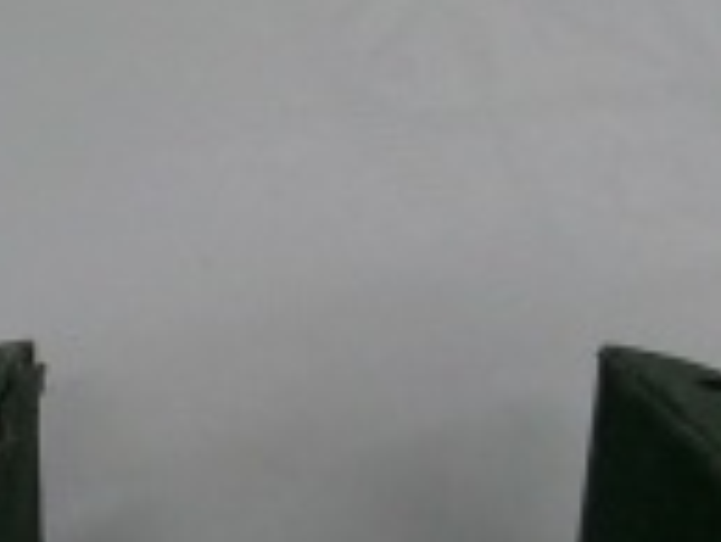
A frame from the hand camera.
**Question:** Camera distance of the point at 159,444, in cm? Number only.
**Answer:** 16.6

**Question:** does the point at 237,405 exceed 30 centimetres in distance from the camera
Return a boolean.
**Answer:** False

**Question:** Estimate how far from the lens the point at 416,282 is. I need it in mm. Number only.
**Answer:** 191

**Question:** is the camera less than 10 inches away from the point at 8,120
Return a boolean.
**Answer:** True

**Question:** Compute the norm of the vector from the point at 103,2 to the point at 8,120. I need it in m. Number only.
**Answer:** 0.033

